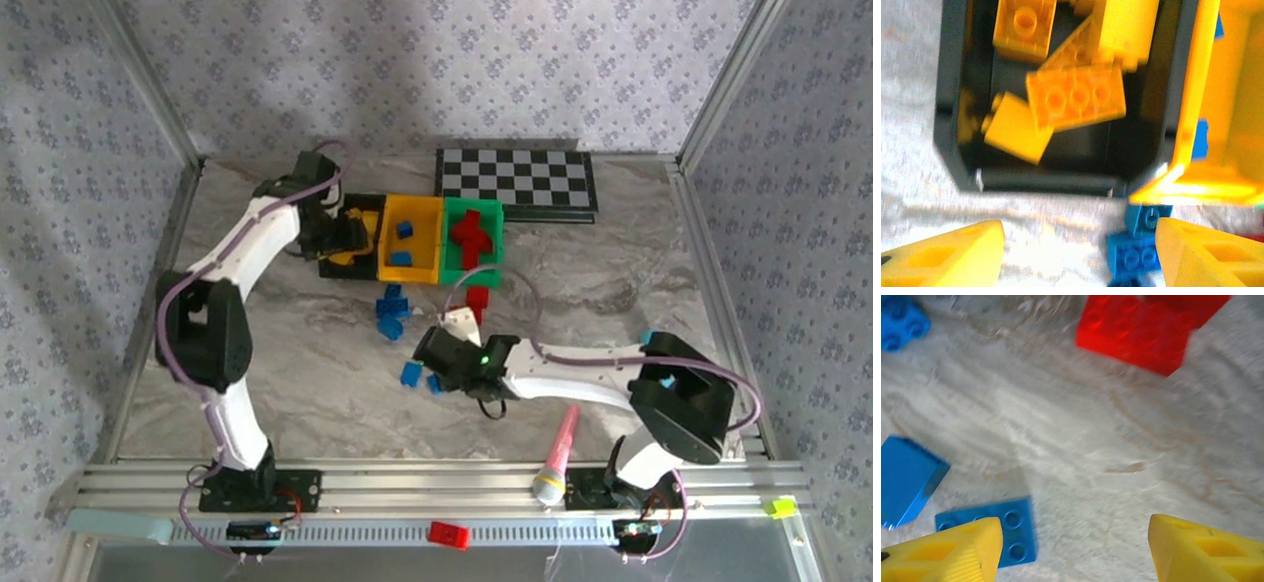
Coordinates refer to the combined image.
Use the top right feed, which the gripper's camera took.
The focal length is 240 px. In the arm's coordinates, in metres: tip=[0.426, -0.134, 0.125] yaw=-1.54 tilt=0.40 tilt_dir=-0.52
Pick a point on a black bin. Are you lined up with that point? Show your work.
Black bin: at (947, 90)
Going straight down, the gripper lands at: (1057, 186)
Error right in the picture: about -0.053 m
Error up in the picture: about 0.058 m
Picture right, in the arm's axes = (cos(yaw), sin(yaw)) = (cos(-1.54), sin(-1.54)) = (0.031, -1.000)
Picture up, in the arm's axes = (-sin(yaw), cos(yaw)) = (1.000, 0.031)
Move = error right * picture right + error up * picture up = -0.053 * (0.031, -1.000) + 0.058 * (1.000, 0.031) = (0.056, 0.055) m
Target = tip + move = (0.426, -0.134) + (0.056, 0.055) = (0.482, -0.079) m
Distance to move = sqrt(0.056^2 + 0.055^2) = 0.078 m
Lined up (within 0.02 m)? 0.078 >= 0.02, so no
